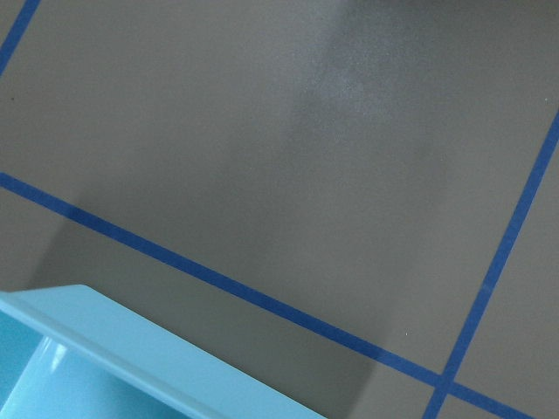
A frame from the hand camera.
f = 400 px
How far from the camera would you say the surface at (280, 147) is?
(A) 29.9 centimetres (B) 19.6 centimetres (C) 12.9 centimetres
A
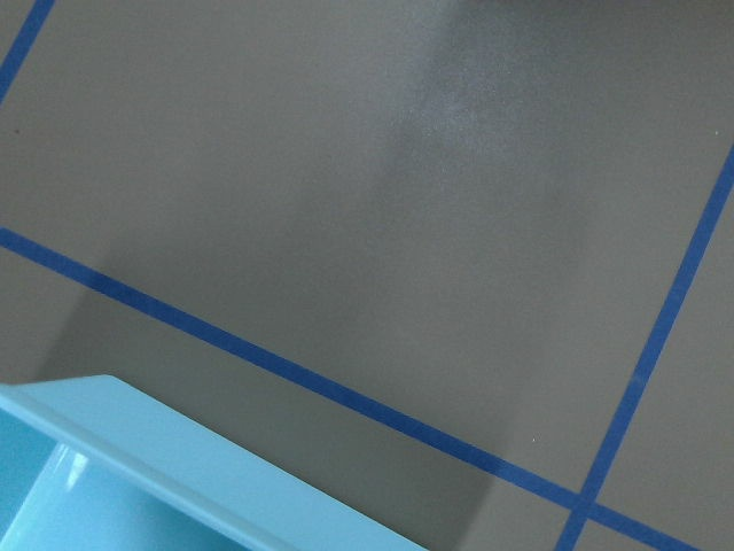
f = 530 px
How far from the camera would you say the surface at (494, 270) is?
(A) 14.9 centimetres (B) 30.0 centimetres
B
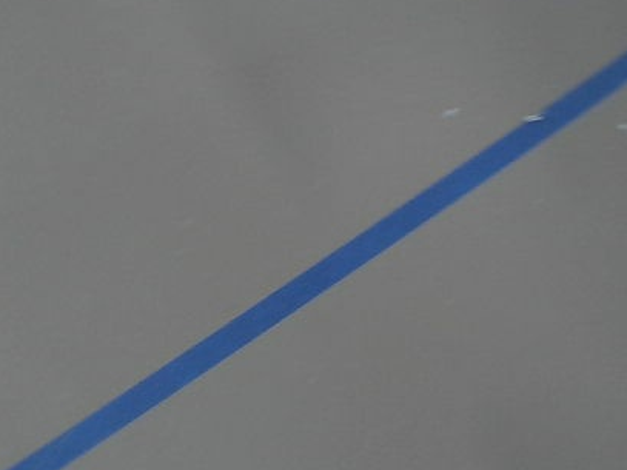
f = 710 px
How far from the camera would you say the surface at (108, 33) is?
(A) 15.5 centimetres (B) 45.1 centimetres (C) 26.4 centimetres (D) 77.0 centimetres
C
